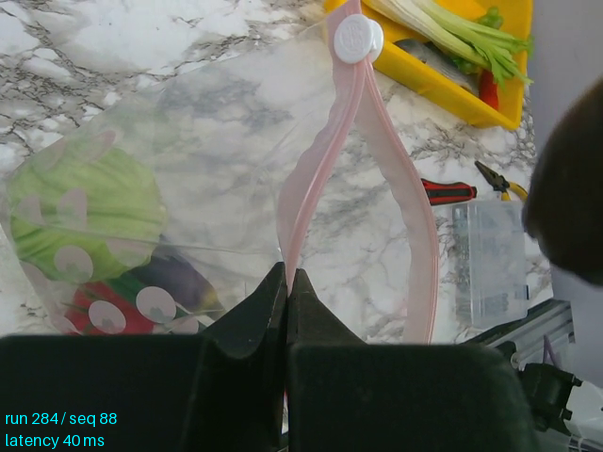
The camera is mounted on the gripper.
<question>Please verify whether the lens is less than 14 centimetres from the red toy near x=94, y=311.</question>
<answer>nope</answer>
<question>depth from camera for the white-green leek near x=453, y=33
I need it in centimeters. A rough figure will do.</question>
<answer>around 55 centimetres</answer>
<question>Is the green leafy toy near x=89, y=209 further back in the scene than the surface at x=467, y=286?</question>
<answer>nope</answer>
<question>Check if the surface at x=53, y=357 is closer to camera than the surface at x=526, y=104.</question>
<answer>yep</answer>
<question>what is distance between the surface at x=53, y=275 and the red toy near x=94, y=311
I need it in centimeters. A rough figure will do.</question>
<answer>around 4 centimetres</answer>
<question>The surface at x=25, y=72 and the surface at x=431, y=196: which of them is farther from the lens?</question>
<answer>the surface at x=431, y=196</answer>
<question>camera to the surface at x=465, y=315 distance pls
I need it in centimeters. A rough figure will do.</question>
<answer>around 61 centimetres</answer>
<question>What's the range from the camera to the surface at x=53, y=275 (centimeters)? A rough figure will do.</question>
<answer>around 28 centimetres</answer>
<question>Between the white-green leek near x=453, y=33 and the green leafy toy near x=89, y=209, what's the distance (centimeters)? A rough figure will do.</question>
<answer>around 55 centimetres</answer>
